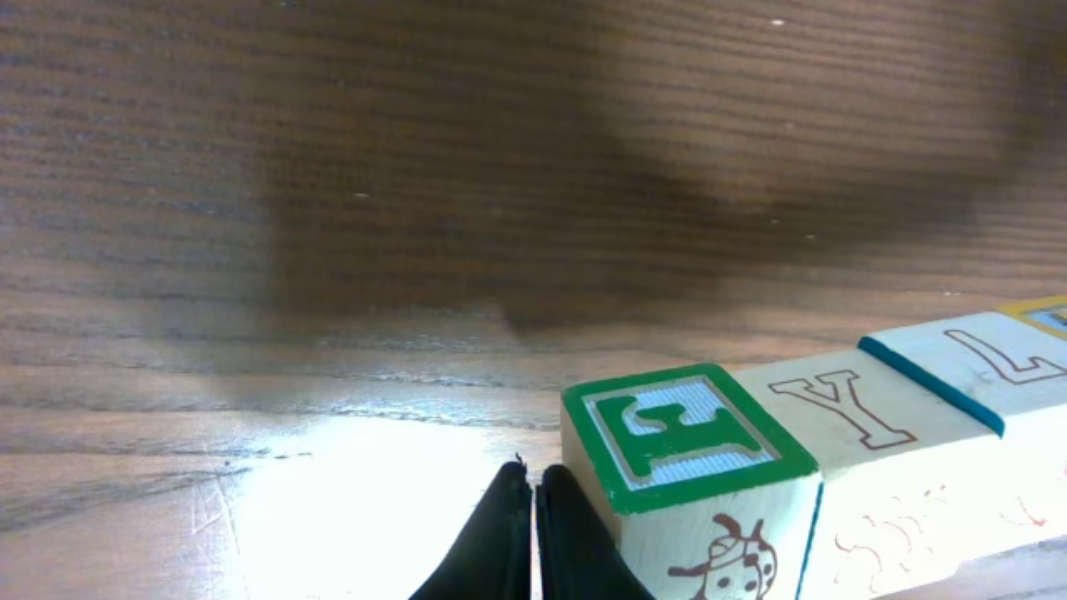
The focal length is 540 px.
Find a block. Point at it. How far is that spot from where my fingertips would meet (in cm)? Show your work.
Where the fingertips would meet: pixel (531, 492), depth ≈ 9.5 cm
Block: pixel (697, 477), depth ≈ 7.5 cm
Forward = object depth - fingertip depth = 7.5 - 9.5 = -2.0 cm
Right of the fingertips ≈ 2.3 cm
Down from the fingertips ≈ -0.9 cm
Total distance = √(forward² + right² + down²) = √((-2.0)² + 2.3² + (-0.9)²) = 3.2 cm
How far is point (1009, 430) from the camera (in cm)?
8.3
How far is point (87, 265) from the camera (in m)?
0.11
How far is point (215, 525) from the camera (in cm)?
12.2
